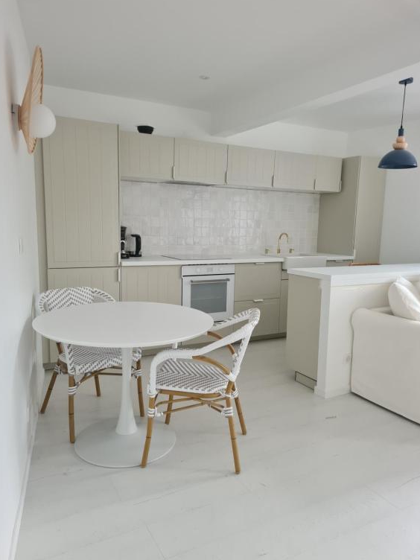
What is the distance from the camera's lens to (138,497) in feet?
6.20

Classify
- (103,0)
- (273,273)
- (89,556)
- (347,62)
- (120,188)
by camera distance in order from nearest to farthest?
(89,556)
(103,0)
(347,62)
(120,188)
(273,273)

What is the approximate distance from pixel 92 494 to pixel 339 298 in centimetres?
209

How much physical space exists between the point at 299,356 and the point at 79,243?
2098 millimetres

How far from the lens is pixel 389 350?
2823 mm

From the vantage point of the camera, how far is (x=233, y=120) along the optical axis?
407 cm

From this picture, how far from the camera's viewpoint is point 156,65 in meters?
3.13

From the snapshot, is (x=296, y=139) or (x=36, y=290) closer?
(x=36, y=290)

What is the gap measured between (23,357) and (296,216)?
4014 millimetres

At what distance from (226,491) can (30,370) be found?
50.8 inches

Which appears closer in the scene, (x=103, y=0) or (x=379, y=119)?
(x=103, y=0)

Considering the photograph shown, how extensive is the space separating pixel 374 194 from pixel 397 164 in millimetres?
1761

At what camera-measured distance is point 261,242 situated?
198 inches

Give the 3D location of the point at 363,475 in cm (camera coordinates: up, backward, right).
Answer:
(-103, -211, 81)

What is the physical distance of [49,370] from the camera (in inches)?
138

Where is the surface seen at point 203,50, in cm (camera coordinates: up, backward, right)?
(162, -281, -4)

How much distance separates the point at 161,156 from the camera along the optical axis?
3.92 metres

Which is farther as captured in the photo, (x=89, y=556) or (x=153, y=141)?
(x=153, y=141)

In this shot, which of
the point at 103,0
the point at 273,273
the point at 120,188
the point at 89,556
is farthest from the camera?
the point at 273,273

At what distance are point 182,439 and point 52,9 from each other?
8.70 feet

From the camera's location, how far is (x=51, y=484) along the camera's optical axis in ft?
6.46

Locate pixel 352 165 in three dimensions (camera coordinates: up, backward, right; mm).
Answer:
(1397, -4878, 1743)

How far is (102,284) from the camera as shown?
3572 mm
